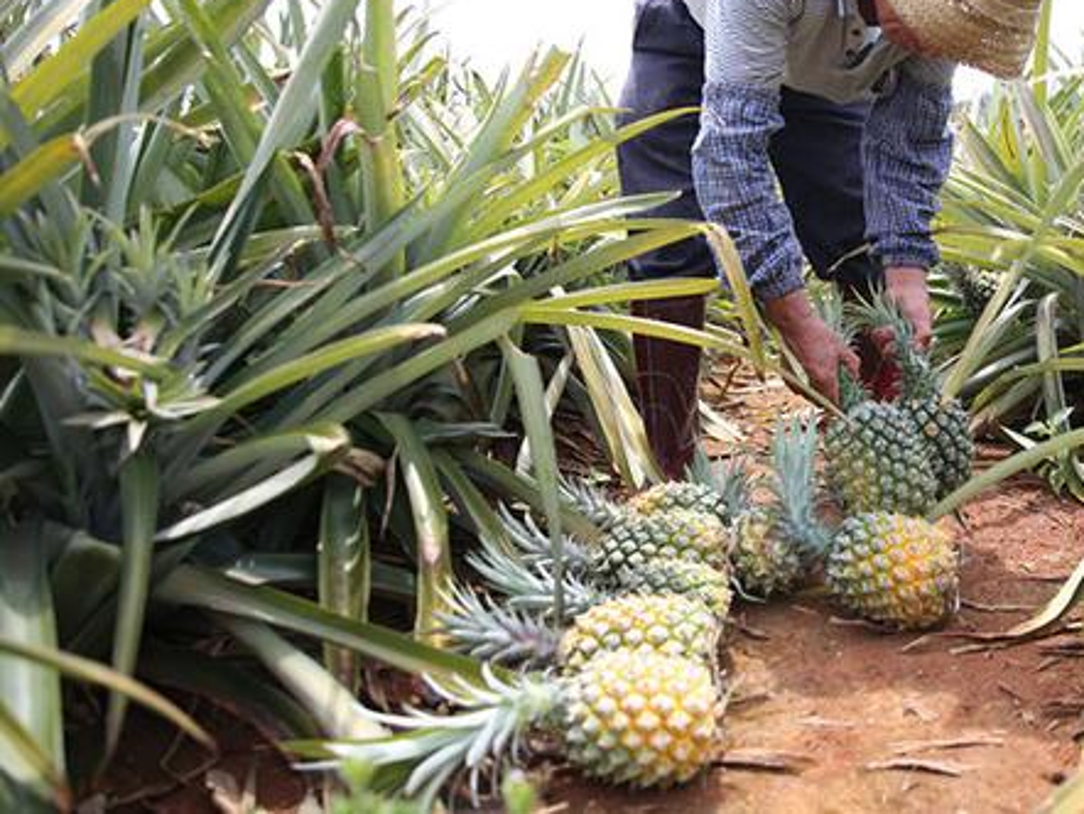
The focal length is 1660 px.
Input: Not the pixel distance, the real one: how far is the harvested pineapple at pixel 584,717 from the striped blue shirt at pixel 808,50?
A. 0.42 meters B. 0.27 meters C. 1.07 meters D. 0.67 meters
Output: C
Input: what is distance of the dark trousers to the camera
A. 5.02 meters B. 2.61 meters
Output: B
Input: Could you estimate how far pixel 759,646 is from the camera?
A. 4.02 meters B. 1.88 meters
Output: B
